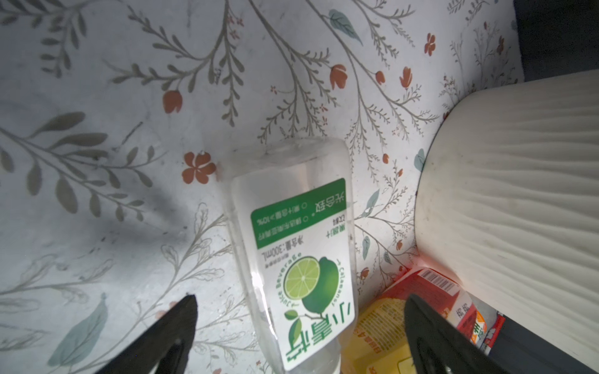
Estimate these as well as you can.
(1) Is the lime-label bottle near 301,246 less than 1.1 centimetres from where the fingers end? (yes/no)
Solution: no
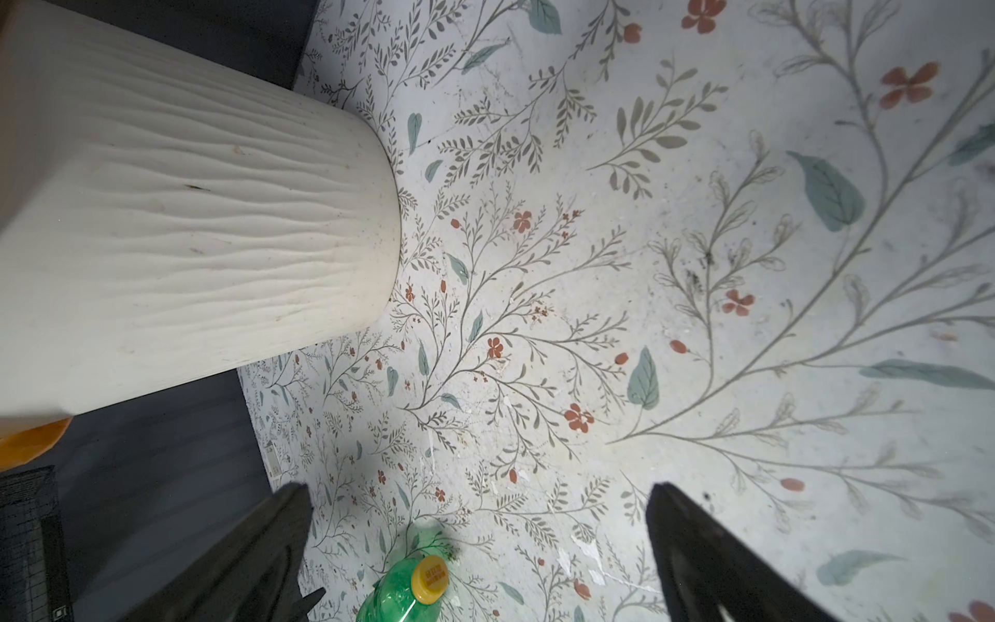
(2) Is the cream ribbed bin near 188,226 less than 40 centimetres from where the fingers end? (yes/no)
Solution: yes
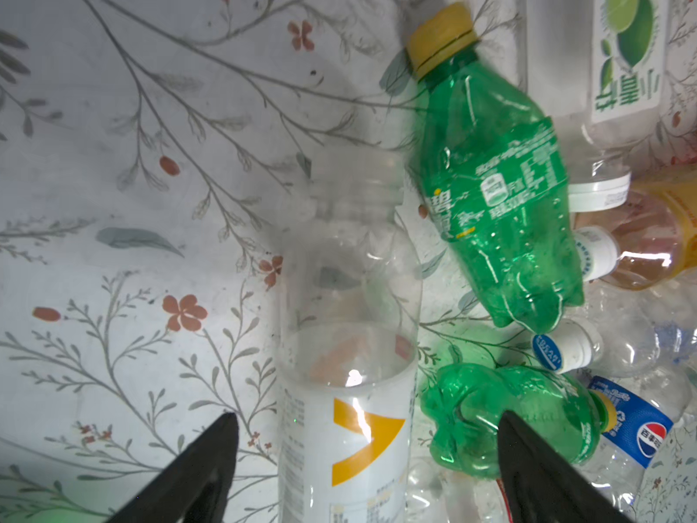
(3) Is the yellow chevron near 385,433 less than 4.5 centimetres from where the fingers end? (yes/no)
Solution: yes
